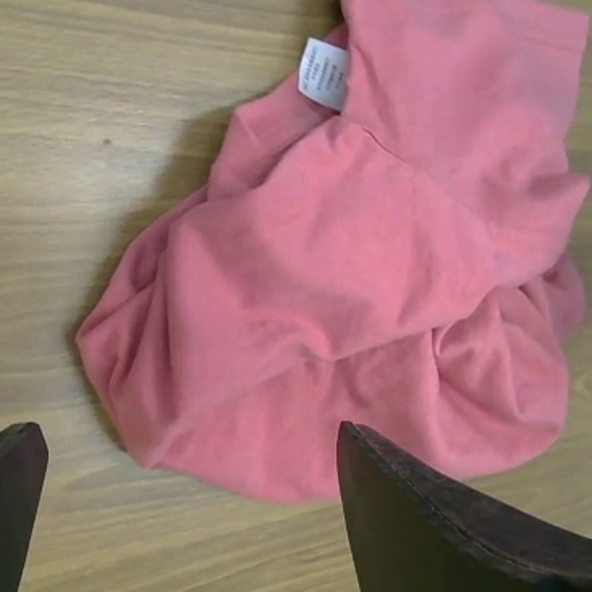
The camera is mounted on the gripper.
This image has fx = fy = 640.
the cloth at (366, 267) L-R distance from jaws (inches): right by 2.6
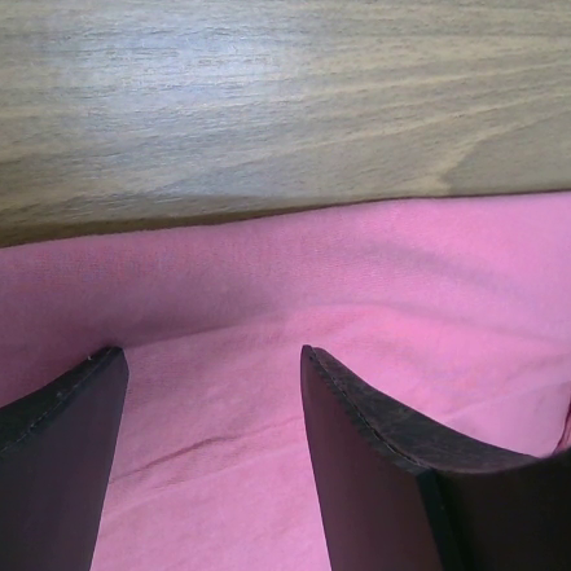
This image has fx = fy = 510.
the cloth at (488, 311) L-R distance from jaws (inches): right by 5.1
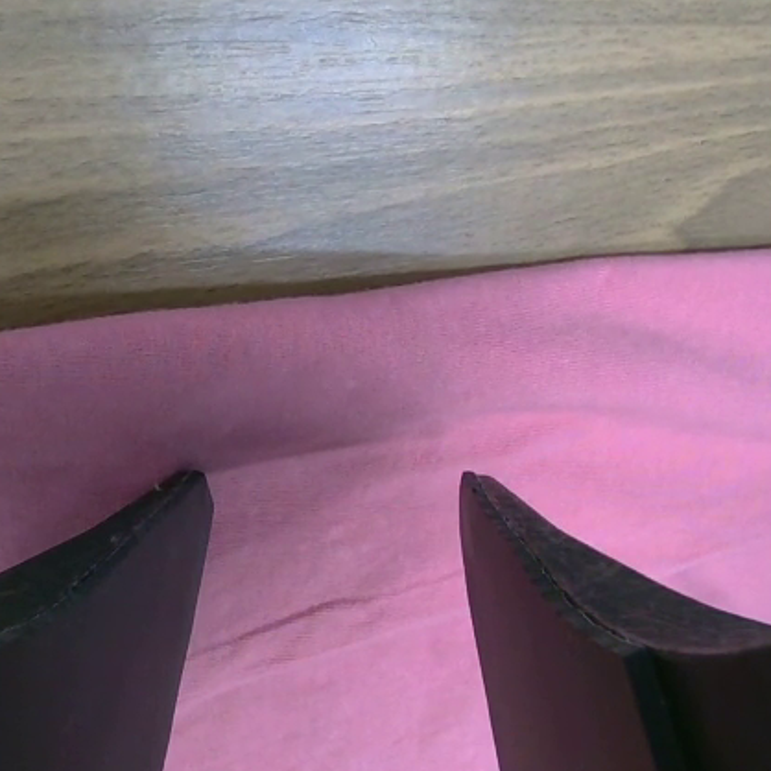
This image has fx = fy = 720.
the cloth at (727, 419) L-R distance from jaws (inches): right by 4.9
